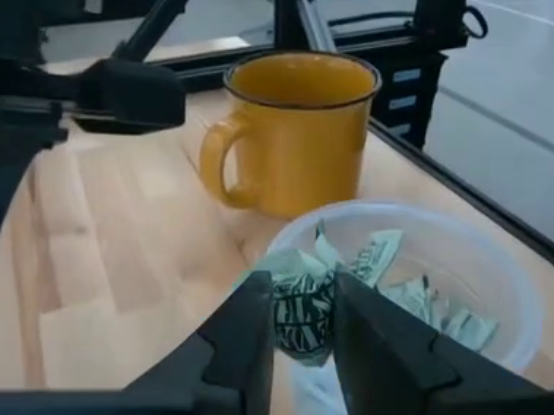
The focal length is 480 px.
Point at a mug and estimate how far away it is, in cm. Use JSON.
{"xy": [303, 117], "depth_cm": 30.1}
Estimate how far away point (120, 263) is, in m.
0.318
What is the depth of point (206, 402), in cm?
3.6
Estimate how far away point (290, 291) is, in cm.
10.4
